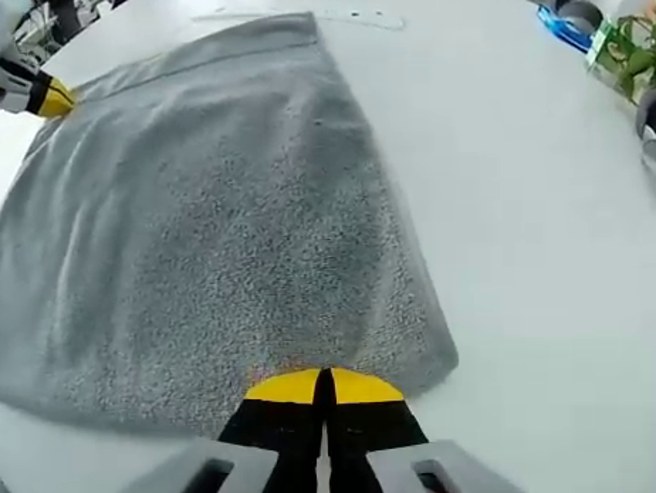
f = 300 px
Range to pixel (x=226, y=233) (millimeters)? 142 millimeters
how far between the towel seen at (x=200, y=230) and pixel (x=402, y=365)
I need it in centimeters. 11.5 centimeters
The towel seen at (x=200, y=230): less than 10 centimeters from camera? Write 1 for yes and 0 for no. 0
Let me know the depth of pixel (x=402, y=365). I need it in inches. 4.7 inches
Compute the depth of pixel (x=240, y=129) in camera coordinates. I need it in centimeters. 17.1 centimeters
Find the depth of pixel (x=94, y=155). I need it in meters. 0.168 meters
